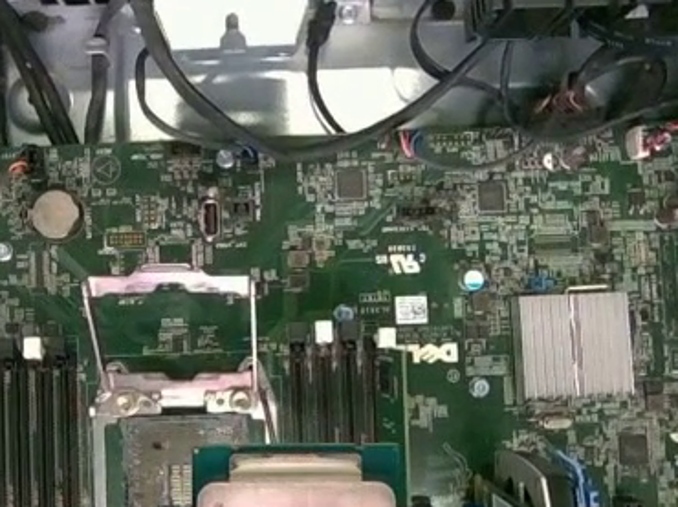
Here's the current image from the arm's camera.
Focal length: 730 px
Depth-wise, of the board seen at (409, 198) and point (242, 46), the nearer is point (242, 46).
From the lens, the cpu cover seen at (169, 284) is about 29.5 cm away.
By my estimate, point (200, 158) is 30.1 cm from the camera.
The z-distance from the camera to point (541, 97) is 31.7 cm.
The camera sees point (129, 412) at a depth of 28.4 cm.
The cpu cover seen at (169, 284) and point (426, 141) are 12.2 cm apart.
From where the picture was taken, point (132, 253) is about 29.5 cm away.
